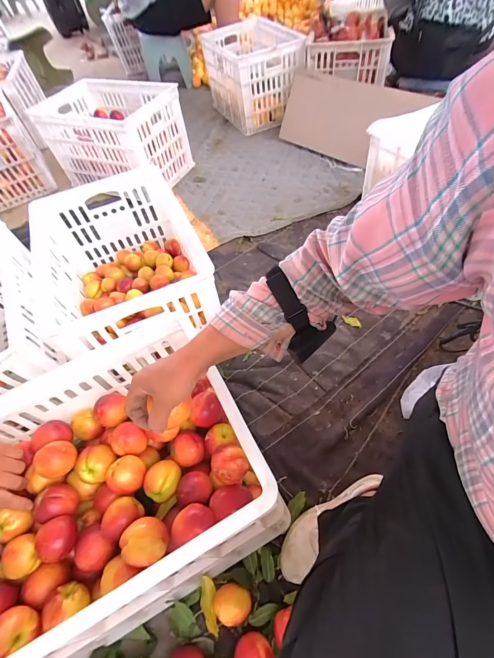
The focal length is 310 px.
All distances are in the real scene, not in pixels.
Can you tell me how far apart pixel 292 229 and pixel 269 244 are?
12.2 centimetres

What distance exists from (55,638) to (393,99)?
185.3 centimetres

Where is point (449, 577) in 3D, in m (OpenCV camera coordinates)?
(0.169, 0.207, 0.242)

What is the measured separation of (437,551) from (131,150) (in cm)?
133.2

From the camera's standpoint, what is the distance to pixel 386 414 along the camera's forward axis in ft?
2.249

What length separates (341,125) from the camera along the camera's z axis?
57.60 inches

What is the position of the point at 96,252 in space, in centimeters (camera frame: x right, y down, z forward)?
(-45.7, -23.1, 98.1)

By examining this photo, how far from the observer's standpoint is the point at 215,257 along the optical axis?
3.506 ft

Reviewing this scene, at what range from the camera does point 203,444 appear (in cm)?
50.8

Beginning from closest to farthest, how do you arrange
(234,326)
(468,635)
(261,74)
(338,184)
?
(468,635)
(234,326)
(338,184)
(261,74)

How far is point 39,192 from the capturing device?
1.417 meters

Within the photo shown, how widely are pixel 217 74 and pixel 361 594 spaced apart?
1914mm

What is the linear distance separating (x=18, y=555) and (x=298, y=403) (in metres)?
0.550

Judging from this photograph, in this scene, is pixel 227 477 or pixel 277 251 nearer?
pixel 227 477

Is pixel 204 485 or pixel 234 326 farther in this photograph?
pixel 204 485

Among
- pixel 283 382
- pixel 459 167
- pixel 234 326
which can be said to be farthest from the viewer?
pixel 283 382

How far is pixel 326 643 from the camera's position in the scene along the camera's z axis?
22.7 centimetres

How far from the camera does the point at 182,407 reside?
1.324ft

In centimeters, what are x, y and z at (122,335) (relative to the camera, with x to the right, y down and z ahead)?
(-25.2, 1.6, 64.3)

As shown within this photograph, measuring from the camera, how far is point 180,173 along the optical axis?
1.390 m

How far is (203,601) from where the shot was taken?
1.666ft

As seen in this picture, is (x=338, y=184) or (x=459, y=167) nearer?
(x=459, y=167)

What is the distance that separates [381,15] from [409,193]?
5.503ft
